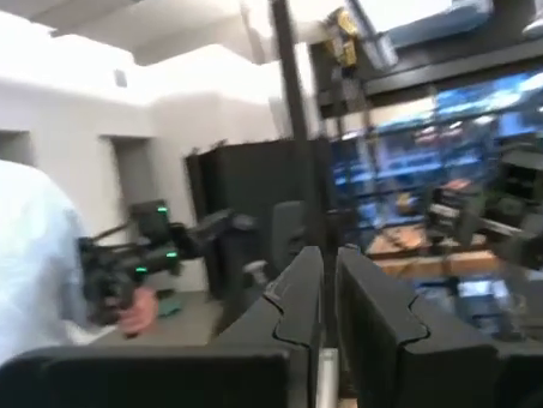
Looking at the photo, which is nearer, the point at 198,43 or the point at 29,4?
the point at 29,4

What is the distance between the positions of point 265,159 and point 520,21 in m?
3.305

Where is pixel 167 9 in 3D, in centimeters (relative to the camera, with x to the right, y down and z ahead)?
(-102.1, -191.9, 387.8)

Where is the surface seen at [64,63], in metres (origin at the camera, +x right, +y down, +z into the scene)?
(-2.036, -1.388, 3.944)

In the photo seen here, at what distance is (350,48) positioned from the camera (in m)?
4.321

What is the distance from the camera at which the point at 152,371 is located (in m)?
0.036

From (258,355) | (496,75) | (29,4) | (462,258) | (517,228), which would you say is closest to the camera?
(258,355)

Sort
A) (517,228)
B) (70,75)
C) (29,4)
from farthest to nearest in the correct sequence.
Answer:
(70,75) → (29,4) → (517,228)

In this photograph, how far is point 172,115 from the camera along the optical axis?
4750 mm

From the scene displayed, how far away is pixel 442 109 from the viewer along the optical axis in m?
4.700

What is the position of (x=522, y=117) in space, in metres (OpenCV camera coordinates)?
(2.918, -1.012, 4.315)

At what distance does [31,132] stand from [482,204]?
4060mm

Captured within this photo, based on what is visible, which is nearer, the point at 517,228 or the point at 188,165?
the point at 517,228

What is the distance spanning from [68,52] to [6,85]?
0.762 metres

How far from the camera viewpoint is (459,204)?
0.438 meters

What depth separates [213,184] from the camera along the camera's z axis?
4.033 meters

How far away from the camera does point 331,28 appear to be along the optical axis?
4287 millimetres

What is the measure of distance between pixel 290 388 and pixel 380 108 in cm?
535.2

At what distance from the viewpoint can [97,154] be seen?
13.887 feet

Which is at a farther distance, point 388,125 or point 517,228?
point 388,125

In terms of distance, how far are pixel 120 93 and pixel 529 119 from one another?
469.5cm

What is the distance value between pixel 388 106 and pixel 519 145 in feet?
15.965

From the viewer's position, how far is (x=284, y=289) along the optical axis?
0.078m
